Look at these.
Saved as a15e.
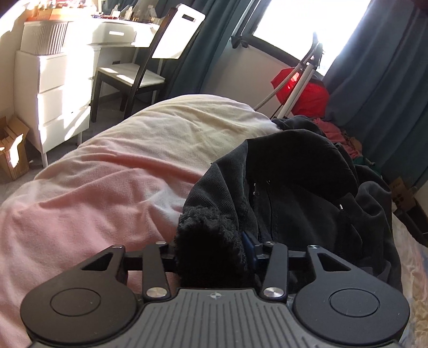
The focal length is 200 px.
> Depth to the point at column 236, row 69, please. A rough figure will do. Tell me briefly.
156 cm from the camera.
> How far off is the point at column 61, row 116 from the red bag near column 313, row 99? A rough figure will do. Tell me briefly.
I'd say 149 cm.
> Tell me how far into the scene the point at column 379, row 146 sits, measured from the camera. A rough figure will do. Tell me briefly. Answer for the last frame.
131 cm.
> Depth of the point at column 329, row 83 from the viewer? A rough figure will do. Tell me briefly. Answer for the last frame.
Estimated at 125 cm.
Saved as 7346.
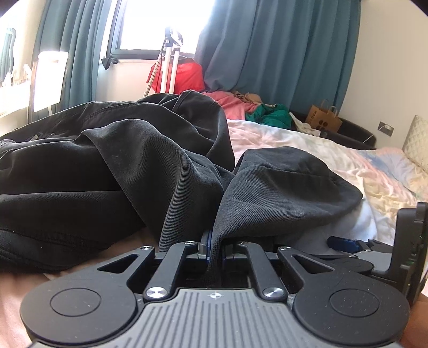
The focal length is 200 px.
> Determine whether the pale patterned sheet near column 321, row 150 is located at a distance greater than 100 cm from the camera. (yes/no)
No
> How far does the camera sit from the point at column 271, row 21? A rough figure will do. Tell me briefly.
122 cm or so.
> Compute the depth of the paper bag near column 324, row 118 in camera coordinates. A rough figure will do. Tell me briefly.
The paper bag near column 324, row 118 sits about 150 cm away.
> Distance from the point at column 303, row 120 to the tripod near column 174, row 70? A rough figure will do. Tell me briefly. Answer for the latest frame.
About 122 cm.
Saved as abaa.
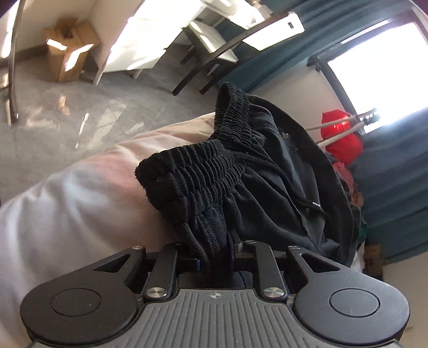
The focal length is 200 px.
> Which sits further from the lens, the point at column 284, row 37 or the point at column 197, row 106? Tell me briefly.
The point at column 197, row 106, by depth.
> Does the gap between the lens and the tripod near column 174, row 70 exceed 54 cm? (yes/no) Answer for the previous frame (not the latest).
Yes
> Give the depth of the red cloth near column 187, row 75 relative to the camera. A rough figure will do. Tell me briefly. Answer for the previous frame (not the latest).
117 cm or so.
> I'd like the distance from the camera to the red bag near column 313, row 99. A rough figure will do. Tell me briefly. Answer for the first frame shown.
That's 112 cm.
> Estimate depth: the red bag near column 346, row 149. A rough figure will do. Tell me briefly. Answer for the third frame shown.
It's roughly 124 cm from the lens.
